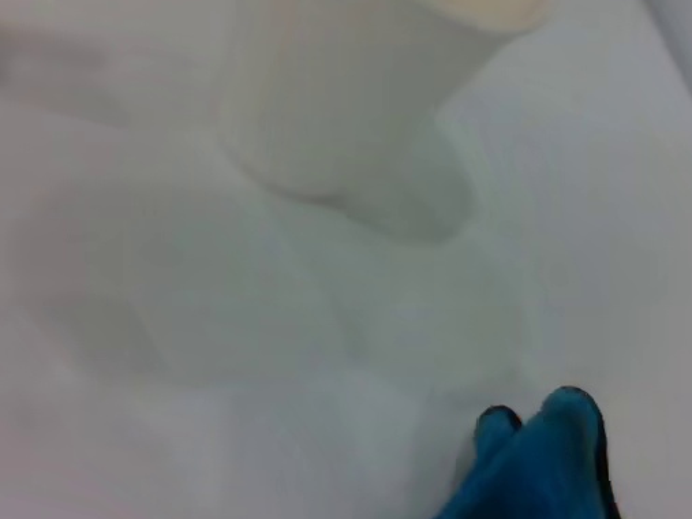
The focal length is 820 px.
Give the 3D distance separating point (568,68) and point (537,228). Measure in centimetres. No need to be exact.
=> It comes to 11 cm.
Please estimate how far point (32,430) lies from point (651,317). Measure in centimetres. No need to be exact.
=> Estimated: 21 cm.
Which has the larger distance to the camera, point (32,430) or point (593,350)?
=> Point (593,350) is farther.
